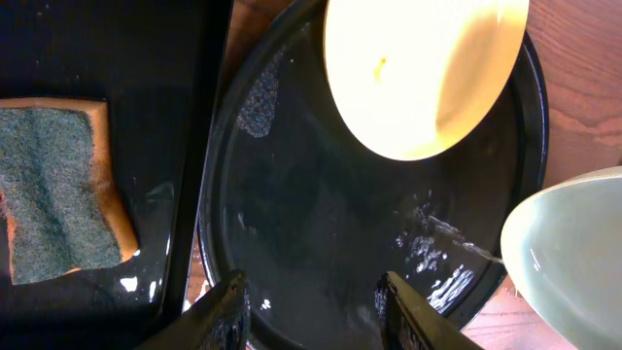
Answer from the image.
Relative to the gripper, how far over to the left or right is the sponge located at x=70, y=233 in centimetres? Answer: left 12.3 cm
The sponge — how far ahead of the fingertips along the approach axis in centimetres? Answer: 5.9 cm
